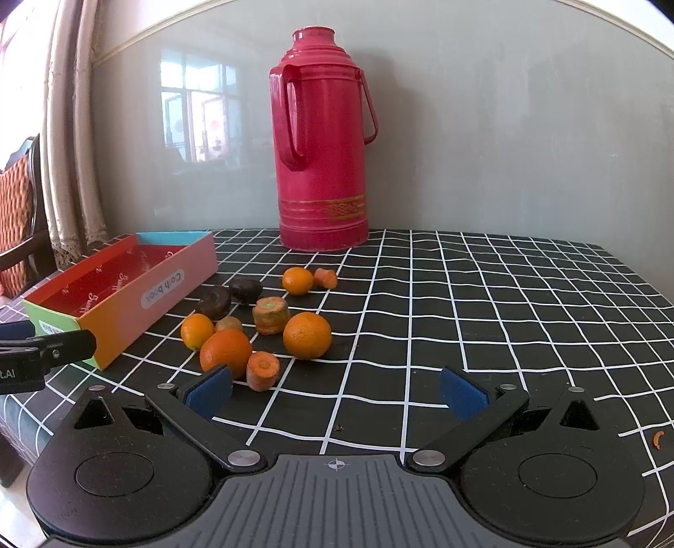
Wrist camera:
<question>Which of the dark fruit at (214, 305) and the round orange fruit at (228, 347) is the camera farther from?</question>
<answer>The dark fruit</answer>
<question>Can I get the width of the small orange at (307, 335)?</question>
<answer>~37mm</answer>
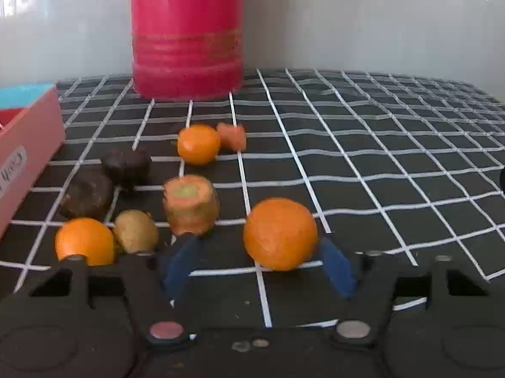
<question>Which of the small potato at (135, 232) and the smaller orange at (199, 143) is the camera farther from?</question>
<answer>The smaller orange</answer>
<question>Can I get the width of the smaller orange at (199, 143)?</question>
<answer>~33mm</answer>
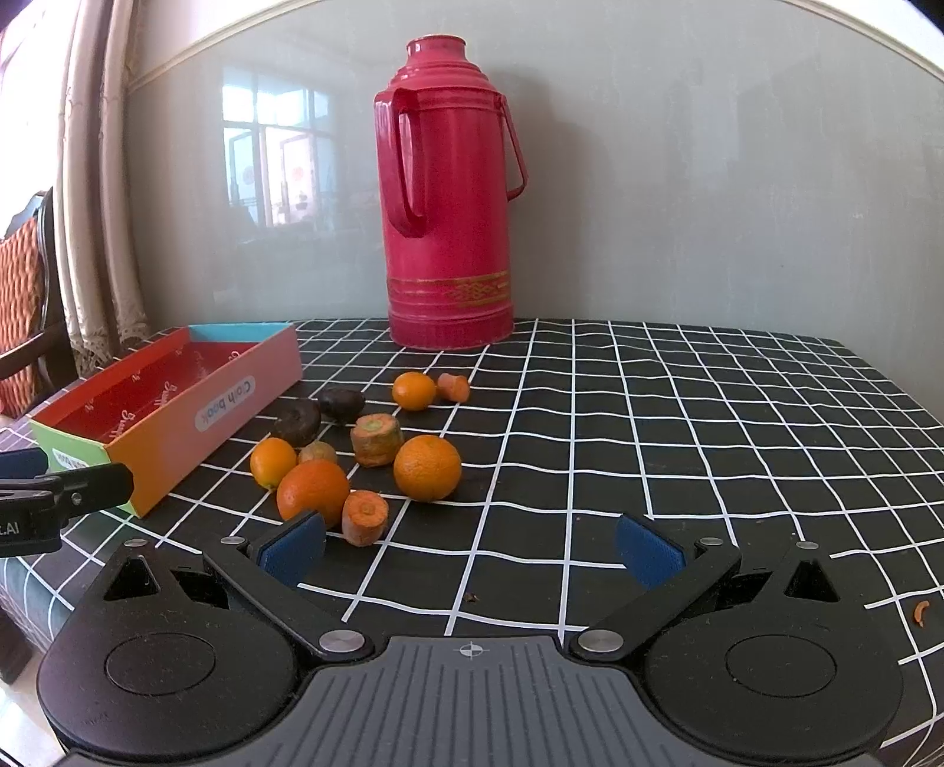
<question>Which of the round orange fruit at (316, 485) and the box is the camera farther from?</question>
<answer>The box</answer>
